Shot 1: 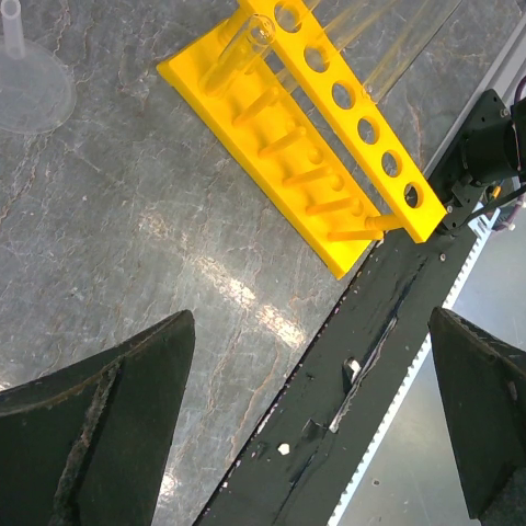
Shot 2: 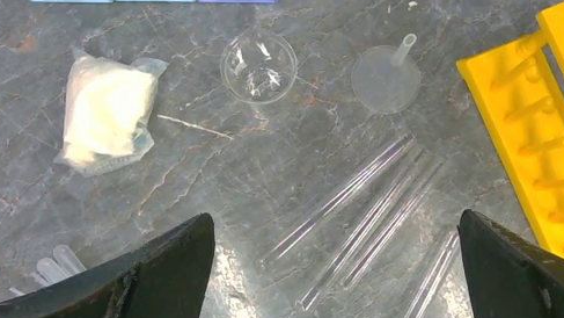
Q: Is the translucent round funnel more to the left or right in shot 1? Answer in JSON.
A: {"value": "left"}
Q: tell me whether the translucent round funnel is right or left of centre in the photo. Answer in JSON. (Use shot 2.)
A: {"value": "right"}
